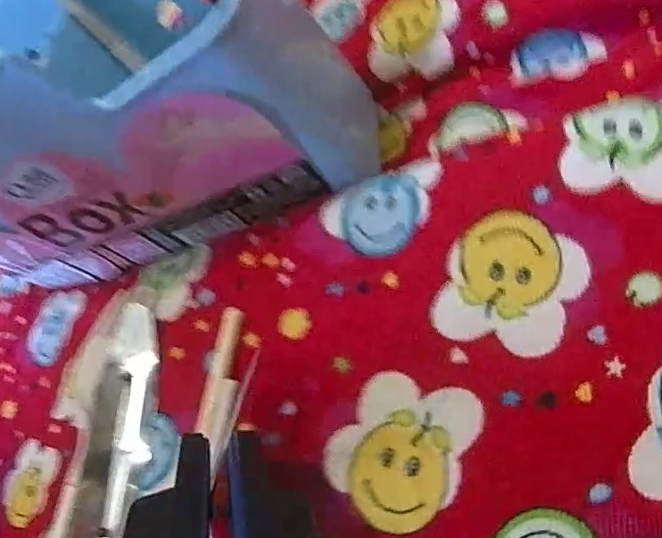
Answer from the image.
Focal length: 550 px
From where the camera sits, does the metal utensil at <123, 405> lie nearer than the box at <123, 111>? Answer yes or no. no
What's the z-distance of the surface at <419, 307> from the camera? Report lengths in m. In this image, the depth of the surface at <419, 307> is roughly 0.139 meters.
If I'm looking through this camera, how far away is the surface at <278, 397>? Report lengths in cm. From the viewpoint of this photo, the surface at <278, 397> is 14.8 centimeters away.
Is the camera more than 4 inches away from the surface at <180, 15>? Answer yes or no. yes
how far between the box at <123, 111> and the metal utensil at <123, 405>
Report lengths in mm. The direct distance between the box at <123, 111> and the metal utensil at <123, 405> works out to 97 millimeters.
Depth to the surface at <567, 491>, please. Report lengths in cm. The estimated depth of the surface at <567, 491> from the camera is 9.9 centimeters.
